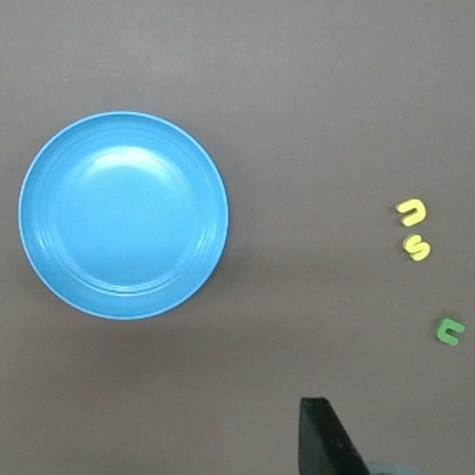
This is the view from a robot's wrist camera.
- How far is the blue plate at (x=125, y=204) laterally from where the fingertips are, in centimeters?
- 3.6 centimeters to the left.
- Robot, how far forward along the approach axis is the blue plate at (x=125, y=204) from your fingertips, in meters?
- Around 0.381 meters.
